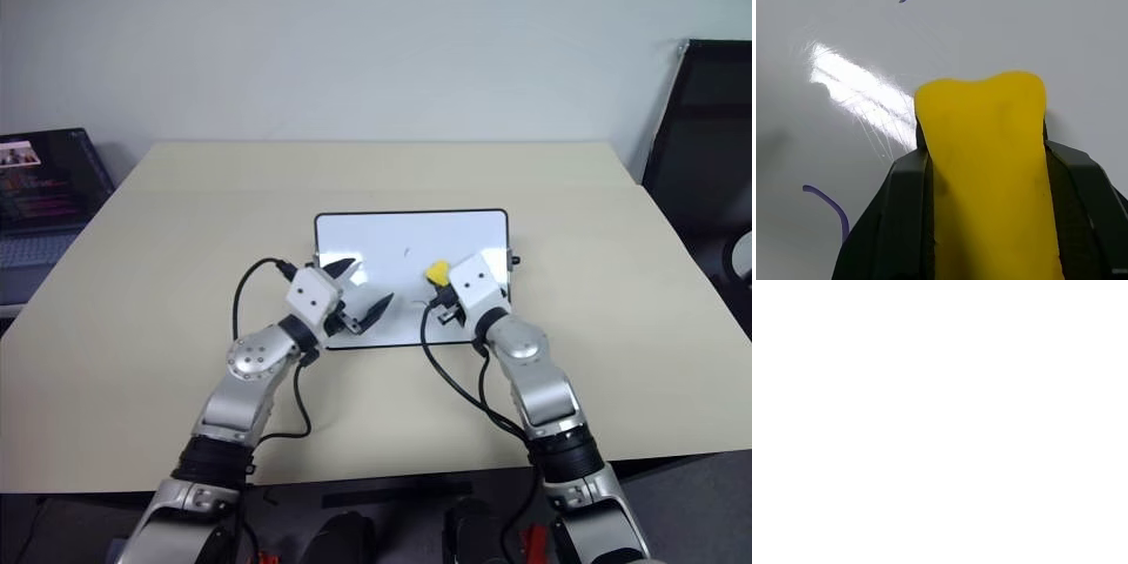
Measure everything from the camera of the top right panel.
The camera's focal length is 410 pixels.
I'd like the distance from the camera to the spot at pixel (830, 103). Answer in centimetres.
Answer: 13.7 cm
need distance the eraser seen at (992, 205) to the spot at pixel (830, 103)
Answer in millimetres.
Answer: 72 mm
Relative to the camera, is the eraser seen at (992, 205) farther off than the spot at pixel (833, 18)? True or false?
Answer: False
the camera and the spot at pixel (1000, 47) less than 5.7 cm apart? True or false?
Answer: False
